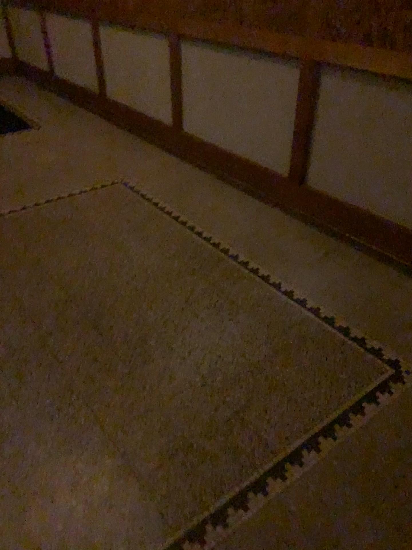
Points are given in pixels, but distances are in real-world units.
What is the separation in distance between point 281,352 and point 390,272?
0.82 meters

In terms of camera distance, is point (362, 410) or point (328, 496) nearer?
point (328, 496)

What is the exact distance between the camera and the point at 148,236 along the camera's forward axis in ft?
8.60

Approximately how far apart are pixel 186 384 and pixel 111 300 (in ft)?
2.05

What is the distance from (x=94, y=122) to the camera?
4.44 metres

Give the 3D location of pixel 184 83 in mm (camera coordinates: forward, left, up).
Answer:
(3375, 152, 1367)

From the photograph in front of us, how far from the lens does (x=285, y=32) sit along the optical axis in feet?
8.00

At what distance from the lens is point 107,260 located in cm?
242

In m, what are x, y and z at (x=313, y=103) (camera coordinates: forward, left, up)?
(2.47, -0.58, 0.90)

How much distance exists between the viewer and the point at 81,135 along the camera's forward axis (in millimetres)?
4090

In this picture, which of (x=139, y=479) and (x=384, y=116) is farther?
(x=384, y=116)

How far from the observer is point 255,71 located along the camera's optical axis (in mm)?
2744

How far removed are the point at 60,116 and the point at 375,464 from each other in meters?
4.30

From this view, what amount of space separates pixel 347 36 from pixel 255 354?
1.54 meters

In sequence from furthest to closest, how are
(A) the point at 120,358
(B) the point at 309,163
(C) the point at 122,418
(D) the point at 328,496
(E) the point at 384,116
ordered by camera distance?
(B) the point at 309,163 > (E) the point at 384,116 > (A) the point at 120,358 > (C) the point at 122,418 > (D) the point at 328,496

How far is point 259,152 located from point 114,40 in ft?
6.62

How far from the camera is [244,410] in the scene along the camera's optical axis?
1627mm

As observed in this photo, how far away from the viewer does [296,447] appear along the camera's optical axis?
4.94 feet

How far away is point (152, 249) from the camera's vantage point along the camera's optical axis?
2506 millimetres

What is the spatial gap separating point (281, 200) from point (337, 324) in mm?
1118

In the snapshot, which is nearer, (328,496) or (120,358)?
(328,496)

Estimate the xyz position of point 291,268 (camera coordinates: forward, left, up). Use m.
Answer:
(2.35, -0.45, 0.00)

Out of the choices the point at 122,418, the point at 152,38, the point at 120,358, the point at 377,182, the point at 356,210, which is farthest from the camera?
the point at 152,38
